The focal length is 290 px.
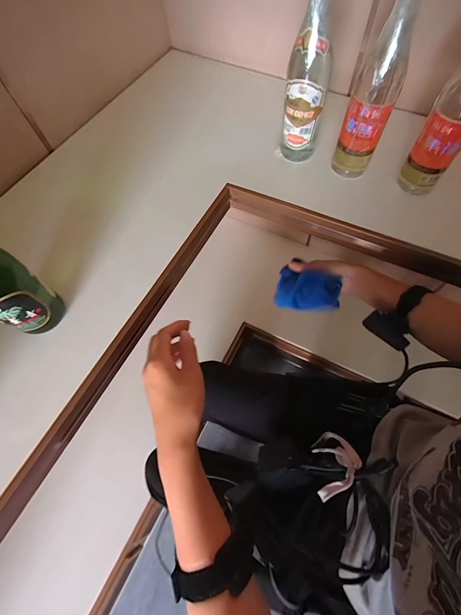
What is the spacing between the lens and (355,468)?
383 millimetres

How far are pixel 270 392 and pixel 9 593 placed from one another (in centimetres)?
99.0

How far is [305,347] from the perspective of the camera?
3.063ft

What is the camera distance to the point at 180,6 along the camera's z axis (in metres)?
0.624

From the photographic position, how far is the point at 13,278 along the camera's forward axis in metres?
0.346

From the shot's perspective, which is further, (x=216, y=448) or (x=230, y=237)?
(x=216, y=448)

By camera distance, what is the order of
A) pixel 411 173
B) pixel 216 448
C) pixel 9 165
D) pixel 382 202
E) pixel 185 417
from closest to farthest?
pixel 185 417, pixel 411 173, pixel 9 165, pixel 382 202, pixel 216 448

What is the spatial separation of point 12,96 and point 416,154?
2.178ft

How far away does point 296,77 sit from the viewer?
424mm

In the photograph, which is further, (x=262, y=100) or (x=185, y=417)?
(x=262, y=100)

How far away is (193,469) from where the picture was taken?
0.278m

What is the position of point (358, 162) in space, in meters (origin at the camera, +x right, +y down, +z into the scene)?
(0.226, -0.254, 0.493)

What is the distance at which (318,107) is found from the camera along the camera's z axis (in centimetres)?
45.2

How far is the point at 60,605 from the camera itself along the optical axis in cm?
92.6

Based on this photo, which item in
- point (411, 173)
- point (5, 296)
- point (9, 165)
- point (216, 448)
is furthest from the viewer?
point (216, 448)

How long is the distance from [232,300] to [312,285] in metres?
0.389

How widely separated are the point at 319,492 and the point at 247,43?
84.5 centimetres

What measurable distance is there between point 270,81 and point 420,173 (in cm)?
45.2

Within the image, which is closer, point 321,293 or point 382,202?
point 321,293

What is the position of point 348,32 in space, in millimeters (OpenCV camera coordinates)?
(252, -579, 587)

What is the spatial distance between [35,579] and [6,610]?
78 millimetres

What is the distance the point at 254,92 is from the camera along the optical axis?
29.00 inches

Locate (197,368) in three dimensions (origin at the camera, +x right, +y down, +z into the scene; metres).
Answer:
(-0.034, 0.067, 0.324)
